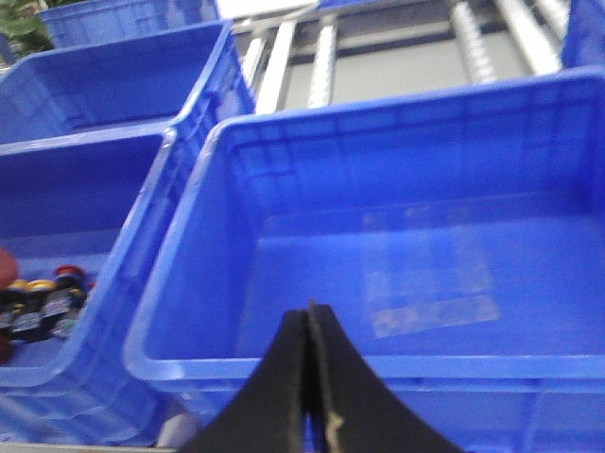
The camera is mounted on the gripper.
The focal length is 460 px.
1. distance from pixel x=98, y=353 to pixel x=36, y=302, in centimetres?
Best guess: 28.3cm.
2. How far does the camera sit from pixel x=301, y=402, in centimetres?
The depth is 7.7cm.
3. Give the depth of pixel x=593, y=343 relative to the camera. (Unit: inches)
I'd estimate 17.0in.
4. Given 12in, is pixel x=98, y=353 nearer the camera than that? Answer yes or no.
no
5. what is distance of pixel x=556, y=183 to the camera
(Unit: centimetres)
56.1cm or so.
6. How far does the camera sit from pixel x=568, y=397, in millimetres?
Around 295mm.
